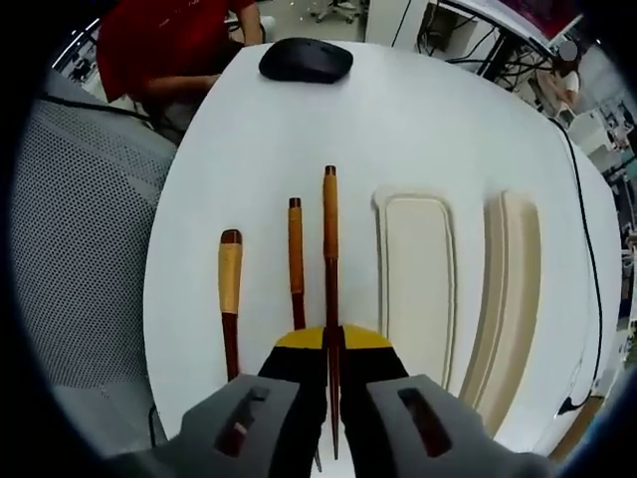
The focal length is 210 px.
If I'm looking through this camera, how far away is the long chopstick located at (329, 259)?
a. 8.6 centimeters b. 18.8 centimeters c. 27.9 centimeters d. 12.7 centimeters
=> d.
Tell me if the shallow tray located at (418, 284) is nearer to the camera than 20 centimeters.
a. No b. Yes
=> b.
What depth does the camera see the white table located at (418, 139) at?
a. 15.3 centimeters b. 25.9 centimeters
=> a.
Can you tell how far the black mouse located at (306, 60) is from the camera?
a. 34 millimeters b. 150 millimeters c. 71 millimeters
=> b.
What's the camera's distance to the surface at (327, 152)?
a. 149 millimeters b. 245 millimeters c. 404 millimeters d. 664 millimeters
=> a.
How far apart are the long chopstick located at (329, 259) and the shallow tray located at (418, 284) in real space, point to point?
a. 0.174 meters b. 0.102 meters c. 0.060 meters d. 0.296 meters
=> c.
